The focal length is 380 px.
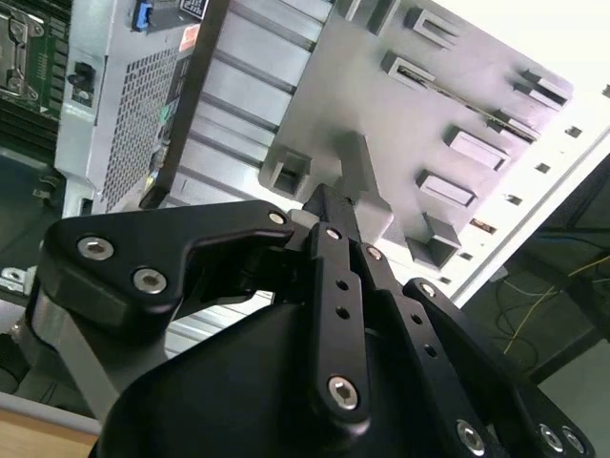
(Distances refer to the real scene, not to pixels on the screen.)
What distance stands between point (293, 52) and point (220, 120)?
90 millimetres

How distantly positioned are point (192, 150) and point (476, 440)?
352 millimetres

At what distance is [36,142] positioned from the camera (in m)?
0.349

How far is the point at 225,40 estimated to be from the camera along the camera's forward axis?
31.6 cm

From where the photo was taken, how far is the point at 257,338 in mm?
78

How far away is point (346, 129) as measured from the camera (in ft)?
1.136

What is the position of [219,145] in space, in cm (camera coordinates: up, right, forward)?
(7.8, -8.1, 36.6)

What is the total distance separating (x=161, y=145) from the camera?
0.331 metres

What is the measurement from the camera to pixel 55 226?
0.243ft

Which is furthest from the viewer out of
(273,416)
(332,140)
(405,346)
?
(332,140)

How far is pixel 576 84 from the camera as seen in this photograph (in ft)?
1.065

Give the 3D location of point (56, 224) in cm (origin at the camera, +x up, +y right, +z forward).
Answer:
(0.0, -4.9, 7.5)

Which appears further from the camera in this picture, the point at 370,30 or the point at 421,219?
the point at 421,219

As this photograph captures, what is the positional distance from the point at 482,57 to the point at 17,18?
374 millimetres

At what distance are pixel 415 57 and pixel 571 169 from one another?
0.200 metres

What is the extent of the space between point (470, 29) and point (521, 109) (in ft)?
0.282

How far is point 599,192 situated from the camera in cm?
122.9

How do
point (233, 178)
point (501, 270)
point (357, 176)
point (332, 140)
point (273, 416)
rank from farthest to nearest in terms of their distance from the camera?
point (501, 270)
point (233, 178)
point (332, 140)
point (357, 176)
point (273, 416)

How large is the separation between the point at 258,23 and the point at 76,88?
0.594 ft

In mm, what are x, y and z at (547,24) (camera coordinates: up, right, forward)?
(163, 197, 301)

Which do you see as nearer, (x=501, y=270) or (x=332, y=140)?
(x=332, y=140)

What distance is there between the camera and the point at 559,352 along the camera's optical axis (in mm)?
1690

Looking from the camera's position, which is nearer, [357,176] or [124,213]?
[124,213]
